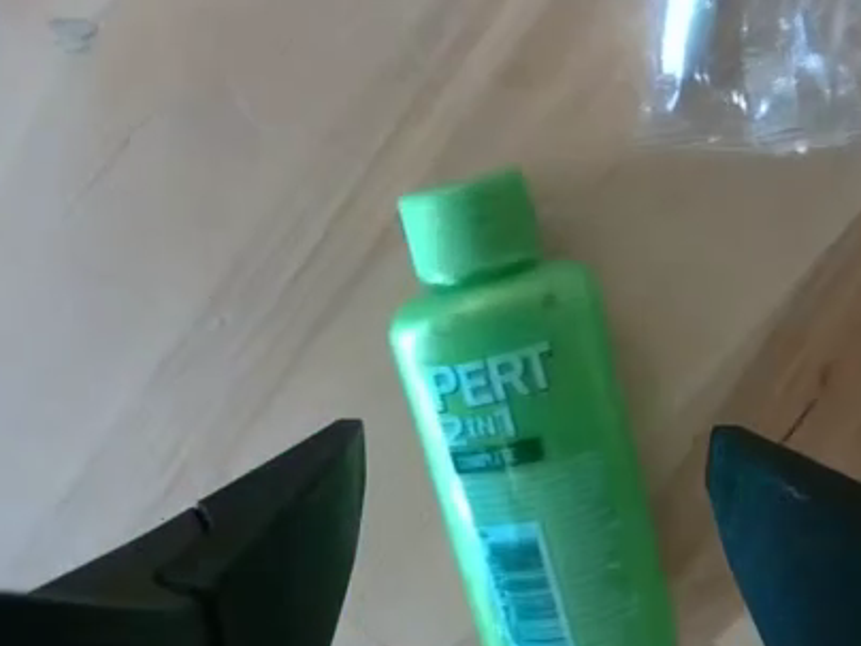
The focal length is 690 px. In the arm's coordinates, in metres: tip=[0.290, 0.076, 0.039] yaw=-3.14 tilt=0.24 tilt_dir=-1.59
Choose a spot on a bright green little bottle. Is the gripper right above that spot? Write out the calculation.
Bright green little bottle: pixel (523, 470)
Where the gripper would land: (537, 462)
Offset right in the image ≈ -0.003 m
Offset up in the image ≈ -0.002 m
Image right, in the arm's axes = (cos(yaw), sin(yaw)) = (cos(-3.14), sin(-3.14)) = (-1.000, -0.002)
Image up, in the arm's axes = (-sin(yaw), cos(yaw)) = (0.002, -1.000)
Move = offset right × image right + offset up × image up = -0.003 × (-1.000, -0.002) + (-0.002) × (0.002, -1.000) = (0.003, 0.002) m
New position = tip + move = (0.290, 0.076) + (0.003, 0.002) = (0.293, 0.078) m
Length of the move = √(0.003² + 0.002²) = 0.004 m
Lined up (within 0.02 m)? 0.004 < 0.02, so yes
